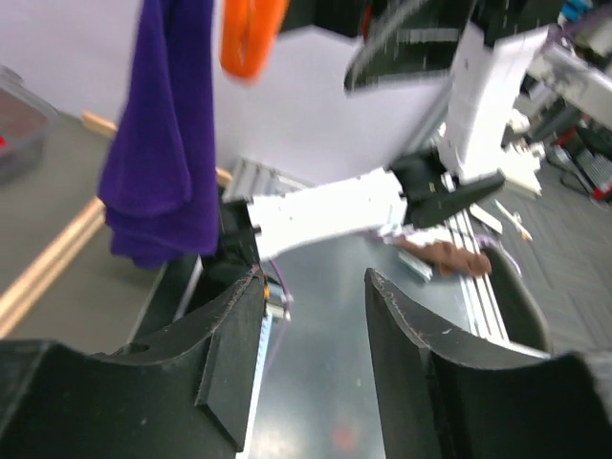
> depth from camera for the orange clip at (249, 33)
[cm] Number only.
14.9
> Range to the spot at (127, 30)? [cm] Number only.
58.8
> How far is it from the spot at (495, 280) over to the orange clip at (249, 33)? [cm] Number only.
86.4
